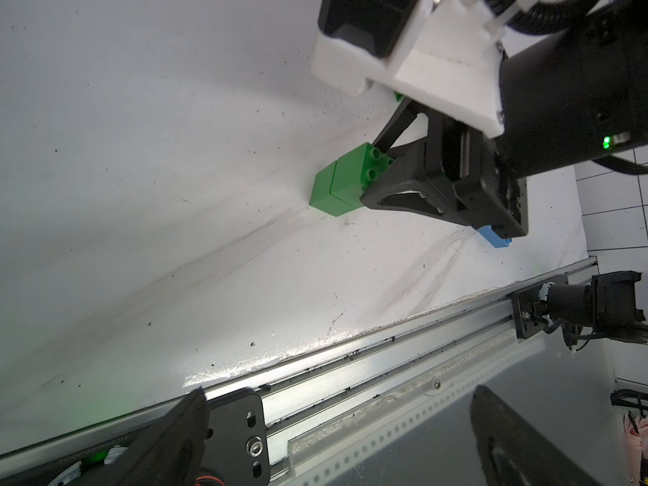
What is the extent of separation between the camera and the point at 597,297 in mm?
389

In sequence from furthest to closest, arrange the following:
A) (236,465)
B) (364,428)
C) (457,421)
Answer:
(457,421) → (364,428) → (236,465)

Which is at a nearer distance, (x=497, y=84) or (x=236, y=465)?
(x=497, y=84)

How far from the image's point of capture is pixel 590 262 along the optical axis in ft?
2.003

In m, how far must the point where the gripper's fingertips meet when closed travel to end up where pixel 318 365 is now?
0.165

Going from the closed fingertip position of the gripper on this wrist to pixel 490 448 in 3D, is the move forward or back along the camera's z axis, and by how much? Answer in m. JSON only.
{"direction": "back", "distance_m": 0.021}

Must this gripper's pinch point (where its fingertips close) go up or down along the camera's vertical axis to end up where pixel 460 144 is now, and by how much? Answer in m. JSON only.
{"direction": "up", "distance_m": 0.098}

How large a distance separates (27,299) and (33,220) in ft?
0.143

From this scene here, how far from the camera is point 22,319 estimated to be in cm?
16.0

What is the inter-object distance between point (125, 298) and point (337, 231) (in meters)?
0.178

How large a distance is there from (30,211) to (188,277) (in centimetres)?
9.4

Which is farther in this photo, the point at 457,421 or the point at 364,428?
the point at 457,421

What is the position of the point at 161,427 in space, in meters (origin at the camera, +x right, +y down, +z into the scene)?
(-0.047, 0.050, 0.079)

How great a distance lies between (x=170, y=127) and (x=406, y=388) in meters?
0.324

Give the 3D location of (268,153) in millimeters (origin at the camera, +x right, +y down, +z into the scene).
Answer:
(-49, -75, 245)

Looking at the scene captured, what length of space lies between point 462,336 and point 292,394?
0.245 meters

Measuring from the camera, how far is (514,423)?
6.8cm

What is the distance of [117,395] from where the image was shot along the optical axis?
177 mm

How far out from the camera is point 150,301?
0.191m

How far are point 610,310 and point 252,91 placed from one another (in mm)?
523

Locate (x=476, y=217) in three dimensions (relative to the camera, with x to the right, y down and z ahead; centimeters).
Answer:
(8.2, -1.3, 14.5)

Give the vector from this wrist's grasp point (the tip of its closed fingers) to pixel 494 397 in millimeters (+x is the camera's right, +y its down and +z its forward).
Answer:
(48, -9, -17)

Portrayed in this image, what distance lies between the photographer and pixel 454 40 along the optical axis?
0.352ft

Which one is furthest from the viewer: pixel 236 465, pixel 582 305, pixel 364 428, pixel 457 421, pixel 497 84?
pixel 582 305

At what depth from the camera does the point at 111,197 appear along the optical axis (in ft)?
0.609

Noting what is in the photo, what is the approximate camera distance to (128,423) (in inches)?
6.21

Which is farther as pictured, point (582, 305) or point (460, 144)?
point (582, 305)
